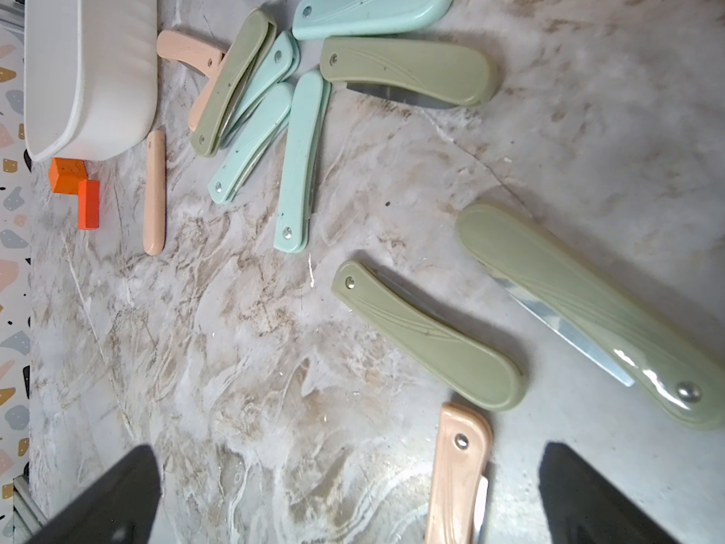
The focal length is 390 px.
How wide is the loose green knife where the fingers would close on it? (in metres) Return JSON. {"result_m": 0.020}
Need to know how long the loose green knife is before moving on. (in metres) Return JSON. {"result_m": 0.098}
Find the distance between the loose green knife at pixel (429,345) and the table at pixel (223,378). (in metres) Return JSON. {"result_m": 0.173}
